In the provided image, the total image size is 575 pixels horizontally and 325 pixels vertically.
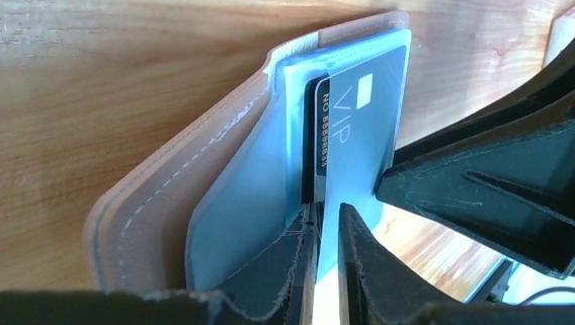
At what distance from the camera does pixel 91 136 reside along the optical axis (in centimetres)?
10.3

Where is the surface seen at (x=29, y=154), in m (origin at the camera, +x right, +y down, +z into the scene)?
(-0.053, -0.002, 0.095)

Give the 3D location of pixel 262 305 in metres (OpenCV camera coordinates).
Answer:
(-0.004, 0.023, 0.070)

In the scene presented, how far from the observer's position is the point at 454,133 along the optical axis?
177 mm

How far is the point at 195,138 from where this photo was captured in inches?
4.50

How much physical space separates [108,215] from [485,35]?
0.242 meters

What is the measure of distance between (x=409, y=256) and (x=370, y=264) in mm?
197

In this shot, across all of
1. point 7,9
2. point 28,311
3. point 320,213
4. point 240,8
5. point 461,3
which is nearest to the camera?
point 28,311

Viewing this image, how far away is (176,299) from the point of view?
1.36 inches

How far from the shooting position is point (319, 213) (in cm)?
14.5

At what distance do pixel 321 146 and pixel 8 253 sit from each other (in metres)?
0.081

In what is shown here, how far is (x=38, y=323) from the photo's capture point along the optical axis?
3.4 cm

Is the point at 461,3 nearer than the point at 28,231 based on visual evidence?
No

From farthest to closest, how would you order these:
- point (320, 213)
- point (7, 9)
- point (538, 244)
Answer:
point (538, 244)
point (320, 213)
point (7, 9)

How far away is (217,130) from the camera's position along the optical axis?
0.381ft

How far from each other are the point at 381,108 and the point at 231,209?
0.244ft

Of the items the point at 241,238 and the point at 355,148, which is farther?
the point at 355,148

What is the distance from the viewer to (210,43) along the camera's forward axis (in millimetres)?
118

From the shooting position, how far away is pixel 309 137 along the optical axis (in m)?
0.131

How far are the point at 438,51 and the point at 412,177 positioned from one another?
8.4 cm

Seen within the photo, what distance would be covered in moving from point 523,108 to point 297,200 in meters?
0.102

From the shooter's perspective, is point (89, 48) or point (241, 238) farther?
point (241, 238)

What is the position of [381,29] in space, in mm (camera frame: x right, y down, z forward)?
(37, -52, 169)
